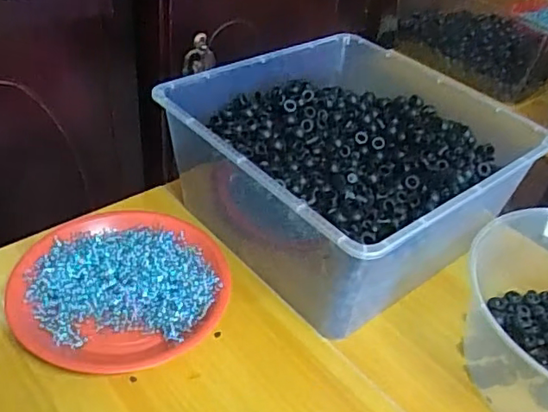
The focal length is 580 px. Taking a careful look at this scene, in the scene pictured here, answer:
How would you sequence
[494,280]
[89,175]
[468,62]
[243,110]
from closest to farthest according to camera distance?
[494,280], [243,110], [89,175], [468,62]

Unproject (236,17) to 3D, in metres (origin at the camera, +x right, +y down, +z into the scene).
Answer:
(-0.052, -0.264, 0.812)

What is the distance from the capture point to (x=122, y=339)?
1.686ft

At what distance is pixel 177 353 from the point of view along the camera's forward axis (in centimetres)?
48.7

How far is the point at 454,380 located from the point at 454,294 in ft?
0.354

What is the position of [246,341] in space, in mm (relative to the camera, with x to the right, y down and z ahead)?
(-25, 124, 531)

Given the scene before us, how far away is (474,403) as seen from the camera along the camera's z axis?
507mm

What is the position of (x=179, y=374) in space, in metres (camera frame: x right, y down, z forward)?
(-0.081, 0.145, 0.498)

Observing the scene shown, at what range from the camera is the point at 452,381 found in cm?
52.2

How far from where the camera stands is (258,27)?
84.0 cm

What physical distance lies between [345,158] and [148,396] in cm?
32.3

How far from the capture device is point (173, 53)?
0.787 m

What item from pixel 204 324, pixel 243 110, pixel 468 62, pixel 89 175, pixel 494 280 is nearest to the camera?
pixel 204 324

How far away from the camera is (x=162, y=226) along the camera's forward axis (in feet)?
1.978

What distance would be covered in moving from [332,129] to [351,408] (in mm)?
314

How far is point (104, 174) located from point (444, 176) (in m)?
0.445

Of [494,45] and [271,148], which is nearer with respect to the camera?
[271,148]

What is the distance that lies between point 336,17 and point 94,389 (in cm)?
64.7

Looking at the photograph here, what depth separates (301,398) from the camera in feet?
1.596

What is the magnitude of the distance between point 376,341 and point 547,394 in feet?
0.498

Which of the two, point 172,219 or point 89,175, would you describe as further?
point 89,175

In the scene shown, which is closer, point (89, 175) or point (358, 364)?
point (358, 364)

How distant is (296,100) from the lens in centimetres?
66.0
